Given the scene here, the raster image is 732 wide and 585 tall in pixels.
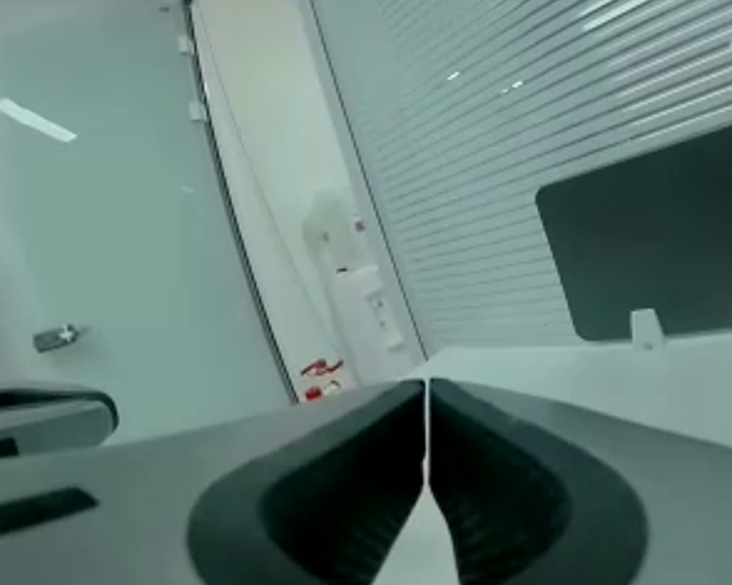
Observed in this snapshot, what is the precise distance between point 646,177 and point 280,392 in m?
1.586

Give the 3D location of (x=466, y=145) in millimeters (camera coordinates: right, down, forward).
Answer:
(166, -242, 572)

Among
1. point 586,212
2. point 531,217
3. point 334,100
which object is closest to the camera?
point 586,212

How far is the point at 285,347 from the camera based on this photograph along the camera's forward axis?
1.685 m

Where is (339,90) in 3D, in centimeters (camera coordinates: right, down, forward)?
(-6.9, -44.1, 75.3)

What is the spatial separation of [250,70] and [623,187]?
2021mm

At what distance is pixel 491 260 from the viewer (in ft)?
2.030

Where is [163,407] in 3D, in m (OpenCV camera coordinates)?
(-0.795, 0.471, 1.452)

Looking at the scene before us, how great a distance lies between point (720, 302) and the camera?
0.339 m

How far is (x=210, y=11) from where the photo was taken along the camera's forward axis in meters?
1.554

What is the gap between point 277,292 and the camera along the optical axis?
190.9 cm

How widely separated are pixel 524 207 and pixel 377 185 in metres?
0.336

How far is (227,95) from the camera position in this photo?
1.742 m

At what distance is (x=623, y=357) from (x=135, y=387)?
1.585 m

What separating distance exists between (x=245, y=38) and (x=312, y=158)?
79.4 centimetres

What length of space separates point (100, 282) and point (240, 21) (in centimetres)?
155.2

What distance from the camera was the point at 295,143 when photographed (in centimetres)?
195.2

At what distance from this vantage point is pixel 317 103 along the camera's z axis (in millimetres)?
2000

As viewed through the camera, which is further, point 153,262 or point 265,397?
point 265,397

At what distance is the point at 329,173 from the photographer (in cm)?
201.8

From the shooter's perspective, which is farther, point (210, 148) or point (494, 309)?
point (210, 148)

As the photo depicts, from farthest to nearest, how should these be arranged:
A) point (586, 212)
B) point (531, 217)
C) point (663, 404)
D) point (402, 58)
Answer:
point (402, 58)
point (531, 217)
point (586, 212)
point (663, 404)

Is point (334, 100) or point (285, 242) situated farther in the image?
point (285, 242)
